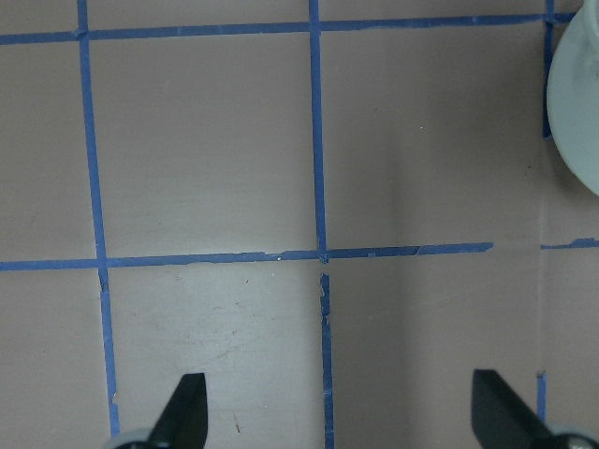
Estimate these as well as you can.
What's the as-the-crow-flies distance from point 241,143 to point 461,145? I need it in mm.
234 millimeters
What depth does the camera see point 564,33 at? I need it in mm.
424 millimeters
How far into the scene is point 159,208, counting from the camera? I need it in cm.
46.4 centimeters
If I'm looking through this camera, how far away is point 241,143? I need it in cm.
45.9 centimeters
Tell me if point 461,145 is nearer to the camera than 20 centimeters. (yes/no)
no
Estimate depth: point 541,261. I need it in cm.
47.3 centimeters
